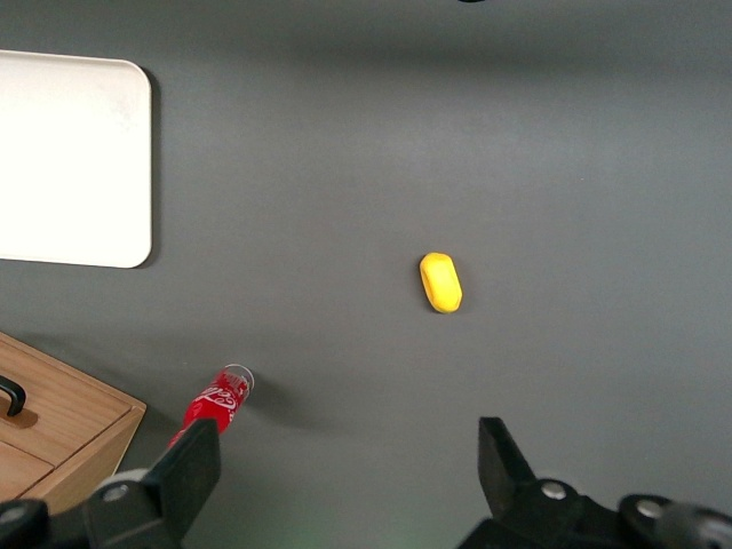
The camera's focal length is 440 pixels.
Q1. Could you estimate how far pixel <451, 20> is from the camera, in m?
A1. 0.556m

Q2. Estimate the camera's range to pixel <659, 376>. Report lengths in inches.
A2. 25.0in

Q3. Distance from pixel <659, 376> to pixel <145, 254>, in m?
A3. 0.748m

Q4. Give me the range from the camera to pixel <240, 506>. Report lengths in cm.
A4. 66.4cm

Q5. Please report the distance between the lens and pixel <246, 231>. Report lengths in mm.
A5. 597mm

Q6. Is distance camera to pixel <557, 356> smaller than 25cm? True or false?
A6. False

